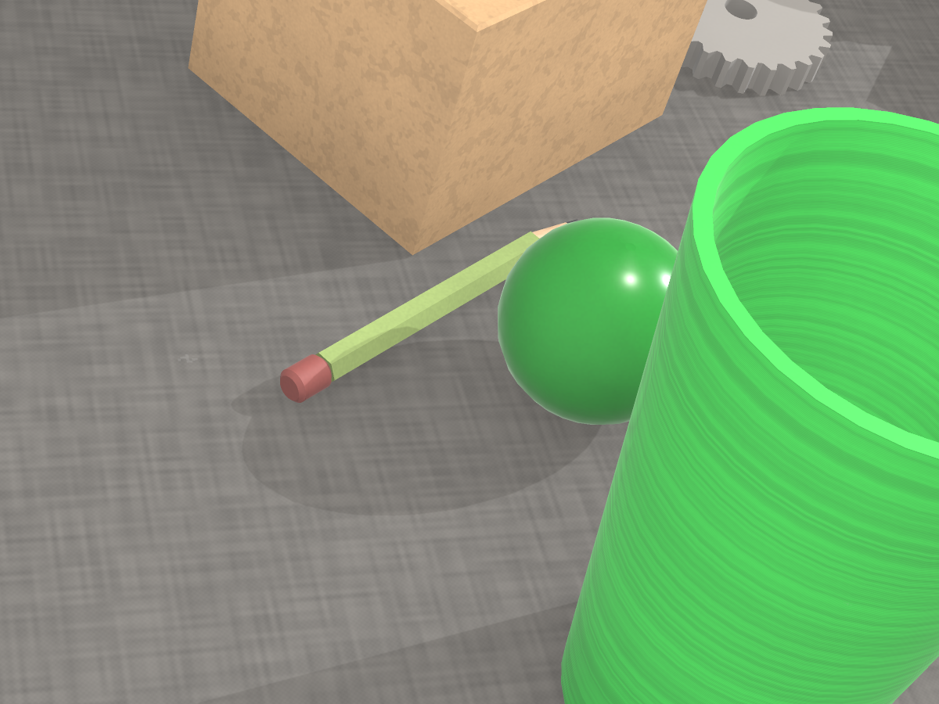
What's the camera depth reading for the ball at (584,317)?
14.0 inches
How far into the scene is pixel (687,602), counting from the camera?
11.1 inches
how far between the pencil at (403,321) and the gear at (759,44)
6.1 inches
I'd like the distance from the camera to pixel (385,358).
15.1 inches
